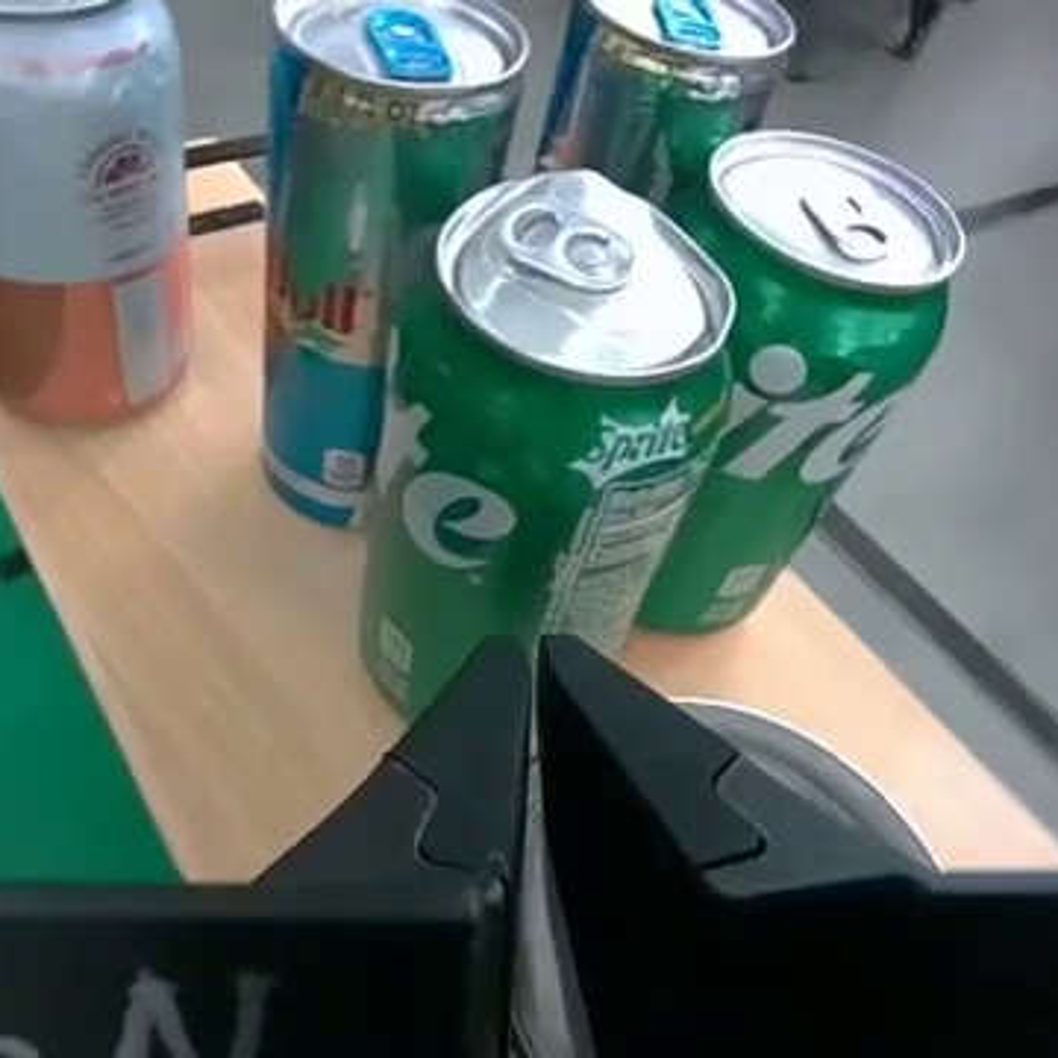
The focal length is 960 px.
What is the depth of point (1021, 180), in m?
2.578
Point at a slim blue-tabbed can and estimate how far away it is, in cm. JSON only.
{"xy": [398, 72], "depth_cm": 18.2}
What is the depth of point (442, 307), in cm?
16.0
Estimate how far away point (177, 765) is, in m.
0.226
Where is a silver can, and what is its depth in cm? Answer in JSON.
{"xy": [39, 77], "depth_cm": 20.1}
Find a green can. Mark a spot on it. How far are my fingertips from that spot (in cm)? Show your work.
Where the fingertips would meet: pixel (547, 682), depth ≈ 10.9 cm
Green can: pixel (830, 233), depth ≈ 18.7 cm
Ahead = object depth − fingertip depth = 18.7 − 10.9 = 7.8 cm
Right of the fingertips ≈ 6.3 cm
Down from the fingertips ≈ -7.5 cm
Distance = √(ahead² + right² + down²) = √(7.8² + 6.3² + (-7.5)²) = 12.5 cm
